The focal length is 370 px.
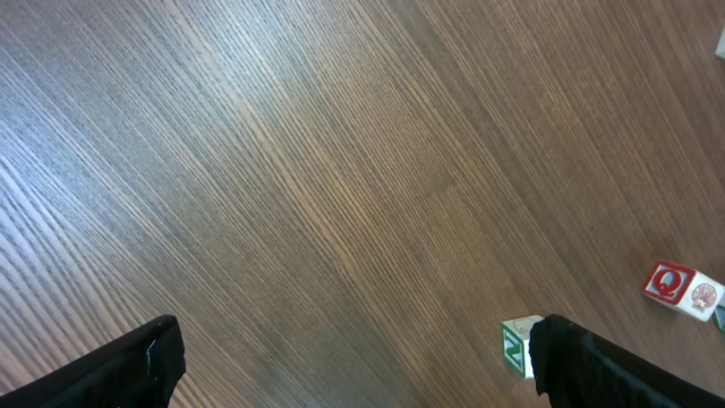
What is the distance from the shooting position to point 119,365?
71 mm

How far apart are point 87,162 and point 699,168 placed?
1.426 feet

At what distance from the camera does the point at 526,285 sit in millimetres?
275

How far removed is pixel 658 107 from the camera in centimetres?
27.3

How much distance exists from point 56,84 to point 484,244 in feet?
0.946

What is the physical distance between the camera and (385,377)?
26.7cm

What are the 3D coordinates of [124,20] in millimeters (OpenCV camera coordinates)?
(-140, -108, 212)

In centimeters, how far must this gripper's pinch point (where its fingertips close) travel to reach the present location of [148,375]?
4.9

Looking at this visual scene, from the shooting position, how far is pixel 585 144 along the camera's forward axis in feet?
0.879

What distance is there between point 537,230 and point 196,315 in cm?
24.6

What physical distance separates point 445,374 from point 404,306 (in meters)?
0.064

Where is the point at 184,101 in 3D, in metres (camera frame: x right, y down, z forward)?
(-0.110, -0.063, 0.223)

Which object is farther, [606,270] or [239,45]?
[606,270]

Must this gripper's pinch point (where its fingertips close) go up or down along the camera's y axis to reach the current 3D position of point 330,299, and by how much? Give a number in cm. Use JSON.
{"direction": "down", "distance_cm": 3.1}

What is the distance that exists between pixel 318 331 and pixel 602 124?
0.831 ft

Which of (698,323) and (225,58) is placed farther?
(698,323)

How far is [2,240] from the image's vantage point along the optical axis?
217 mm

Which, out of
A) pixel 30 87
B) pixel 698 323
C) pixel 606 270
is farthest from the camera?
pixel 698 323

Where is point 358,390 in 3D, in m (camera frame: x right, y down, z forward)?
(-0.004, 0.134, 0.265)

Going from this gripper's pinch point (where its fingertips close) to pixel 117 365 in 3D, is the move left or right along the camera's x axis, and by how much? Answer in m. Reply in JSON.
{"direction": "left", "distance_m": 0.047}

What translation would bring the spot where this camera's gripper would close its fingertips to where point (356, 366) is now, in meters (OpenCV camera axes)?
(-0.005, 0.082, 0.167)

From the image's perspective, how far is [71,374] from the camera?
2.49 inches

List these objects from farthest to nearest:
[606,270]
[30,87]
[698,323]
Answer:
[698,323] > [606,270] > [30,87]

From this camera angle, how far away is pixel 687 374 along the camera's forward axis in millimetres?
310

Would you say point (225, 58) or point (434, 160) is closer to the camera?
point (225, 58)

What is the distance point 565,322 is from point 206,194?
0.210 m

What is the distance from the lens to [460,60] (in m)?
0.246
